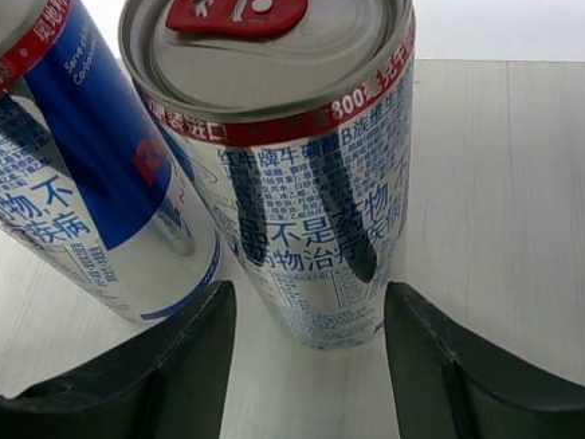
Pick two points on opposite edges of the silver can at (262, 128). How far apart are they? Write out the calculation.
Actual size ≈ 4.6 cm
Edge pixels: (163, 125), (410, 134)
Size in pixels = √((410 - 163)² + (134 - 125)²) = 247 px
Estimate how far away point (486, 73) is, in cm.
24.4
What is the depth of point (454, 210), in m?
0.211
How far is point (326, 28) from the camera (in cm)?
8.6
